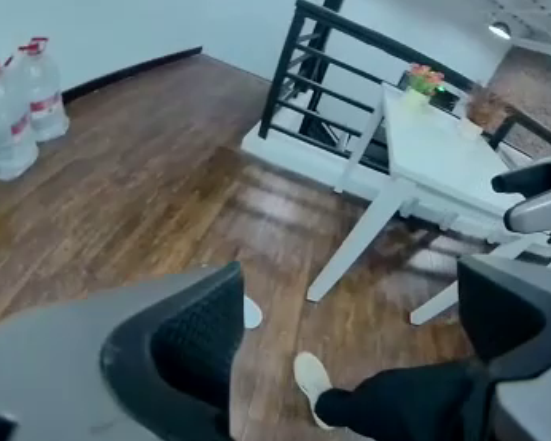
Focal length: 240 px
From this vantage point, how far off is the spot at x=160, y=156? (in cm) 146.1 cm, roughly.
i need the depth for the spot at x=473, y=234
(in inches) Close to 62.2 in.
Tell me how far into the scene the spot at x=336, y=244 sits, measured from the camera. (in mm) The camera is 1362 mm from the spot at x=336, y=244.
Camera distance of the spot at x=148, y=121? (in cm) Approximately 162.3 cm.
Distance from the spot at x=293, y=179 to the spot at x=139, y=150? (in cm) It comes to 100.2 cm.
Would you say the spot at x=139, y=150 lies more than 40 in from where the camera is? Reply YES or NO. YES
